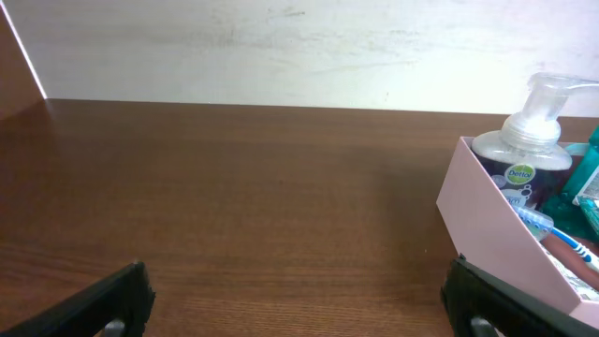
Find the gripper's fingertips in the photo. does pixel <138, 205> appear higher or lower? Higher.
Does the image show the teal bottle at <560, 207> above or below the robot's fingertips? Above.
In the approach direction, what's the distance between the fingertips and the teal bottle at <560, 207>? About 7.9 inches.
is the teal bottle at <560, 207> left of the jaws No.
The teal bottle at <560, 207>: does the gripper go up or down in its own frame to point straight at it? Down.
